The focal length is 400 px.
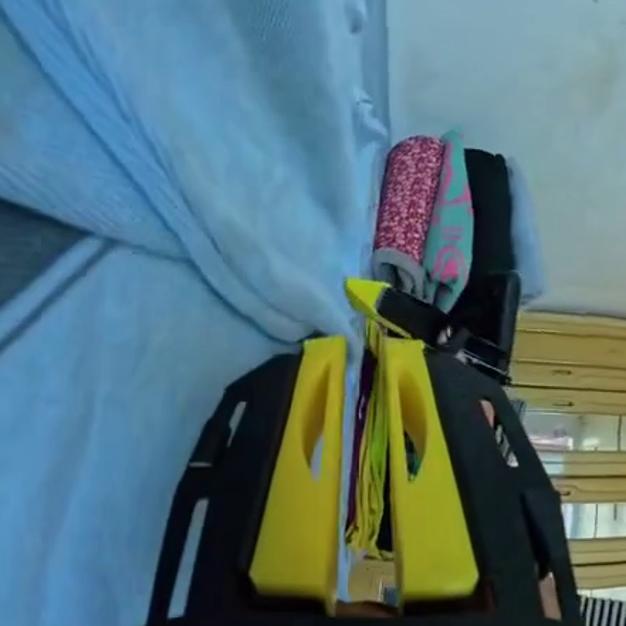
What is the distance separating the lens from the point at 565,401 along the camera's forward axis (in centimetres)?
172.3

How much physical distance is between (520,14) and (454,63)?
21.4cm

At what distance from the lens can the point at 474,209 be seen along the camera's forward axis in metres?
0.942

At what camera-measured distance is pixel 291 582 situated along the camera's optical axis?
0.194 ft

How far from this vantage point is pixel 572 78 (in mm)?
821

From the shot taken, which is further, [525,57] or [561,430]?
[561,430]

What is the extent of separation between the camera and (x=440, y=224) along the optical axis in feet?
2.999

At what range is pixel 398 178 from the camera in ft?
3.015

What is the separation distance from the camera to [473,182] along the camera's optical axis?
38.02 inches

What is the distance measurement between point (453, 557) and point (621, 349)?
7.699 feet

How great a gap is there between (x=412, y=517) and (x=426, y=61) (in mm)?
1118

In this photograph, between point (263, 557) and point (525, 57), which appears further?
point (525, 57)

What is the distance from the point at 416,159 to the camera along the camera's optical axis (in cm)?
94.4

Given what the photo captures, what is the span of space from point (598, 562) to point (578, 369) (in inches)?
40.10

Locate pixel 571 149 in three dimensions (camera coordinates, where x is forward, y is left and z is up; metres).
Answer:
(1.032, -0.783, 0.535)

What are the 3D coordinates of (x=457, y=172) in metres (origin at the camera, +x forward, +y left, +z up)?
(0.961, -0.364, 0.371)

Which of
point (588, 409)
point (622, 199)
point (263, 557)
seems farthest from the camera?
point (588, 409)

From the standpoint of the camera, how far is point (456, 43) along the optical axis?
83.4 cm

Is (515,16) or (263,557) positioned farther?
(515,16)

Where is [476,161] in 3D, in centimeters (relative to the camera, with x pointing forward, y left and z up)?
(98.8, -42.9, 42.1)

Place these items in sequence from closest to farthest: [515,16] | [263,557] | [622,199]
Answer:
1. [263,557]
2. [515,16]
3. [622,199]

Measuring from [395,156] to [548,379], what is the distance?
1486 mm
